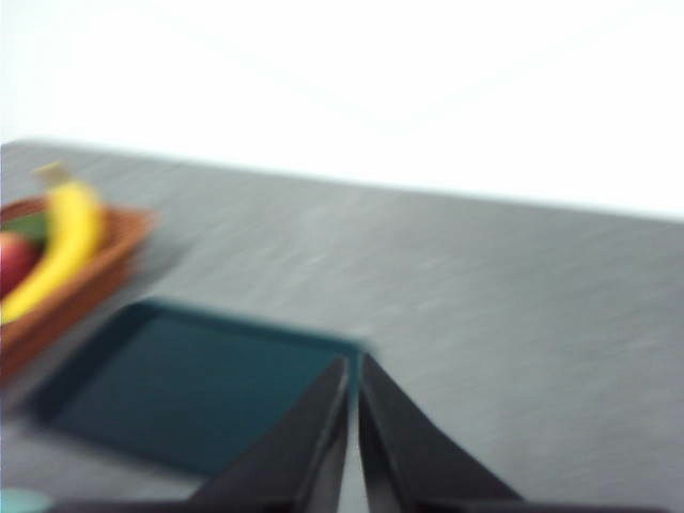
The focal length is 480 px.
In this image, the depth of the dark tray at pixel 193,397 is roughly 42 cm.
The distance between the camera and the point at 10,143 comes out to 90 cm.
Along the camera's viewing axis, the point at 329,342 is 47 cm out.
